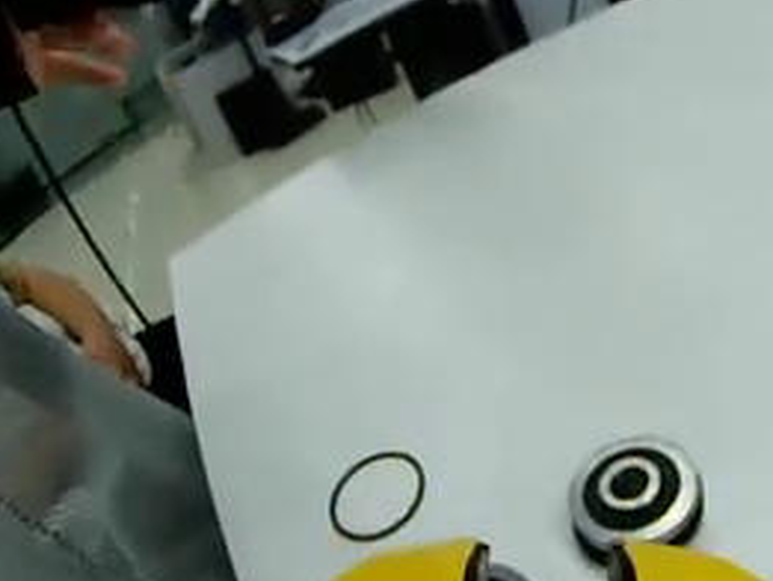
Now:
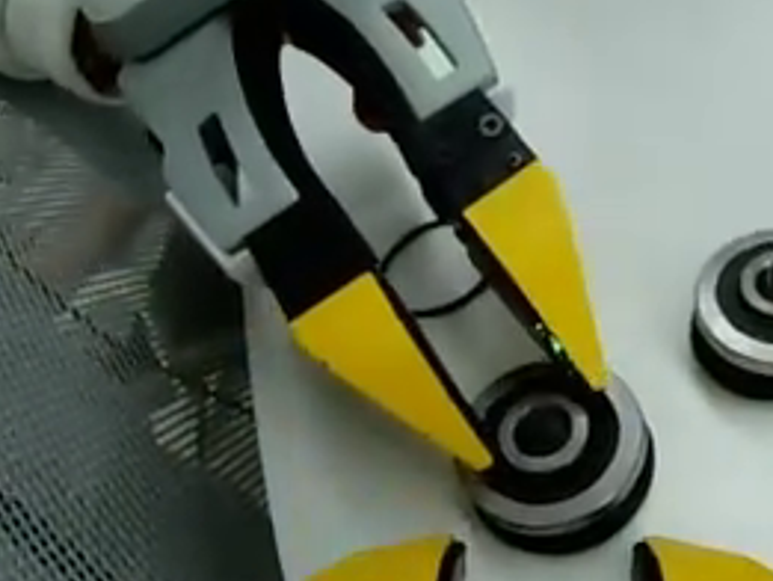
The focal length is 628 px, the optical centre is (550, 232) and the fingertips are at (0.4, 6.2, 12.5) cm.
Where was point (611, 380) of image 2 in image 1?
[512, 575]
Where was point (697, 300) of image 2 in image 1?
[572, 505]
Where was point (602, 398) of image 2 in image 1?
out of view
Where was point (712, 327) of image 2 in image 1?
[584, 525]
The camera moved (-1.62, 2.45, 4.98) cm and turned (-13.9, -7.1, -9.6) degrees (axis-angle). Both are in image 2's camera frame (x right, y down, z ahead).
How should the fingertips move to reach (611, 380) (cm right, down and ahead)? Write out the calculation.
Same point in image 1: (512, 575)
Lens distortion: too large to triangulate
Estimated depth ≈ 13.6 cm
Right of the camera = (x − centre x) × depth / focal length = (611 − 550) × 13.6 / 628 = 1.3 cm
Down from the camera = (y − centre y) × depth / focal length = (380 − 232) × 13.6 / 628 = 3.2 cm
From the fingertips = (right, down, depth) − fingertips = (1.3, 3.2, 13.6) − (0.4, 6.2, 12.5) = (0.9, -3.0, 1.1) cm
Between the fingers? no
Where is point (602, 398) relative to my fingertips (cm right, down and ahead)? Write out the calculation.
Same point in image 1: out of view, so can't triangulate
Estimated depth ≈ 13.1 cm
Right of the camera = (x − centre x) × depth / focal length = (602 − 550) × 13.1 / 628 = 1.1 cm
Down from the camera = (y − centre y) × depth / focal length = (398 − 232) × 13.1 / 628 = 3.5 cm
From the fingertips = (right, down, depth) − fingertips = (1.1, 3.5, 13.1) − (0.4, 6.2, 12.5) = (0.7, -2.7, 0.6) cm
Between the fingers? no
